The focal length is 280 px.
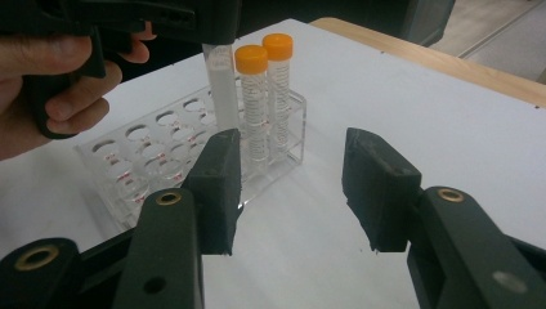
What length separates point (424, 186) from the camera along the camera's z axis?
24.3 centimetres

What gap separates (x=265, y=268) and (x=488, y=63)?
2.14 meters

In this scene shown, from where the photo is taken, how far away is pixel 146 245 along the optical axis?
5.5cm

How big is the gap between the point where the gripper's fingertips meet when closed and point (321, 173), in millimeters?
151

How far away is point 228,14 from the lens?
12.8 centimetres

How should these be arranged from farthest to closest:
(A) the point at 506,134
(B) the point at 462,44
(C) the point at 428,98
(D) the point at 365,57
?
1. (B) the point at 462,44
2. (D) the point at 365,57
3. (C) the point at 428,98
4. (A) the point at 506,134

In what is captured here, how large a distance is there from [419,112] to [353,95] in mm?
76

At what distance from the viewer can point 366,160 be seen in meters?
0.09

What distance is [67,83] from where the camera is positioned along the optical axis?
0.548 feet

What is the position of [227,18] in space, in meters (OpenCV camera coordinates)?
(-0.021, -0.064, 0.129)

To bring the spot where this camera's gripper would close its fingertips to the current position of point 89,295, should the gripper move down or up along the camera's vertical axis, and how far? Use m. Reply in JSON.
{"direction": "down", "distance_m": 0.021}

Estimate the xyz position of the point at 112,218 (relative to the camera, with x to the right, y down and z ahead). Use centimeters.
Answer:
(-13.4, 5.3, 23.3)

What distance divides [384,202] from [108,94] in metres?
0.39

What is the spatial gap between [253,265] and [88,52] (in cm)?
16.3

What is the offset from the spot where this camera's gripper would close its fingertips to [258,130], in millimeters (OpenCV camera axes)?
(-19, -27, 98)

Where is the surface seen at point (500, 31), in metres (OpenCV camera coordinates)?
(1.681, -0.914, 2.045)

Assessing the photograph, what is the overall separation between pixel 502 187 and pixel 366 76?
20.1cm

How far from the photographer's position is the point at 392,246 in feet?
0.27

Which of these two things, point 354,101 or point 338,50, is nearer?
point 354,101

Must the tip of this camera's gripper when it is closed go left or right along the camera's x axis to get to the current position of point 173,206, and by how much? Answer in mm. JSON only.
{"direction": "left", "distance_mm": 33}

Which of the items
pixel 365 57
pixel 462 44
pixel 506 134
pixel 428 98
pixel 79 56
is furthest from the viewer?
pixel 462 44

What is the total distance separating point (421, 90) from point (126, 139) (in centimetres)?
33.2

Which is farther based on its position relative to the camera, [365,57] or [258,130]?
[365,57]

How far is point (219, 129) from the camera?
0.628 feet

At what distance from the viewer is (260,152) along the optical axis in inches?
8.84

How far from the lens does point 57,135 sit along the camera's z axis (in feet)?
0.59

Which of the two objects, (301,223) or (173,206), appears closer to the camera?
(173,206)
